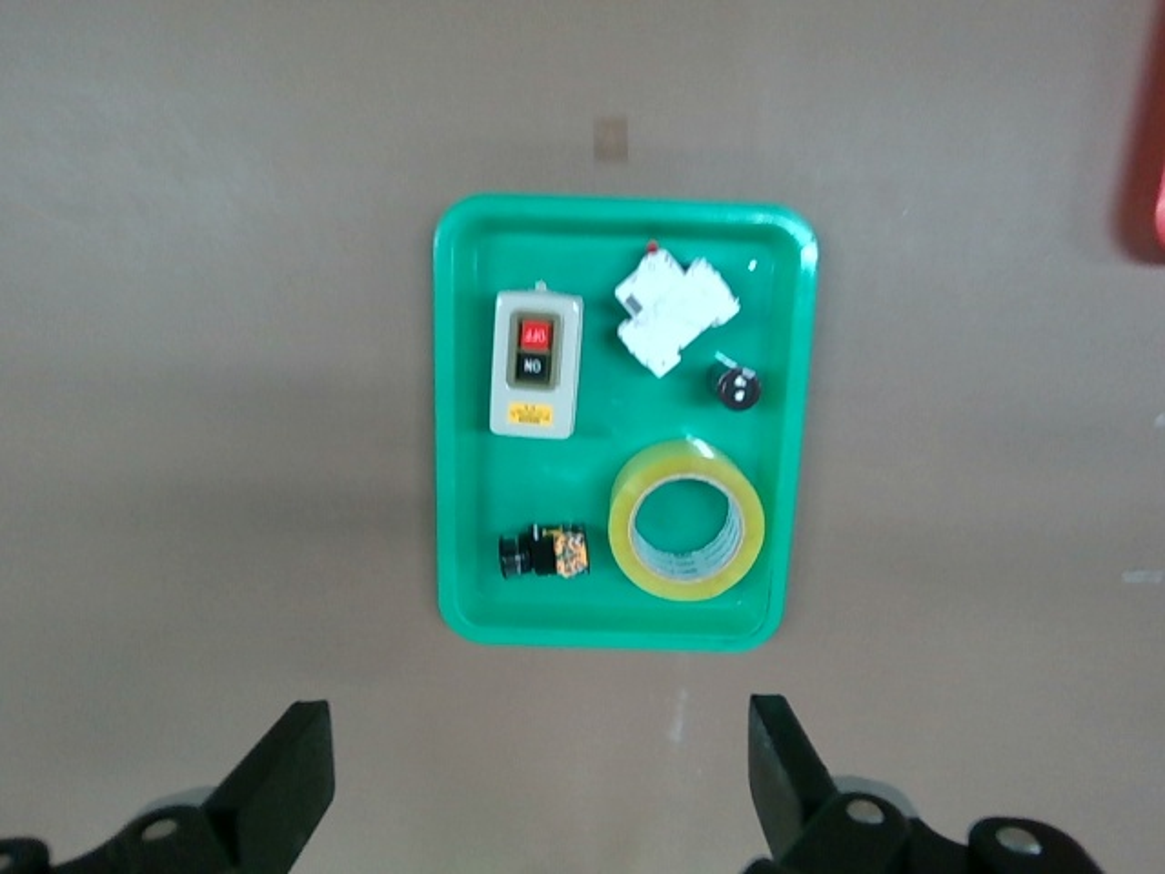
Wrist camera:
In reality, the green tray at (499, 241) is 264 millimeters wide.
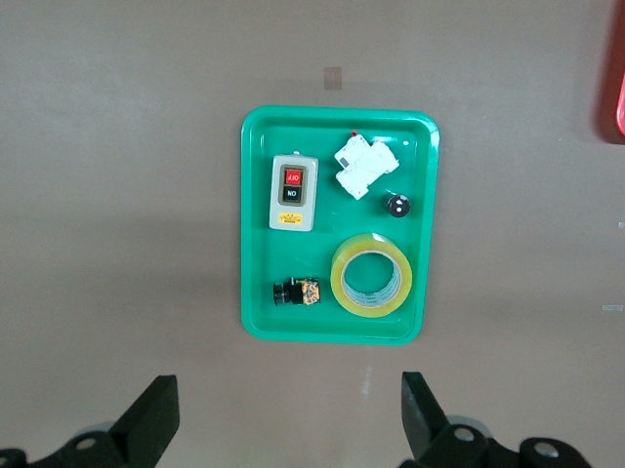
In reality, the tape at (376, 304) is 115 millimeters wide.
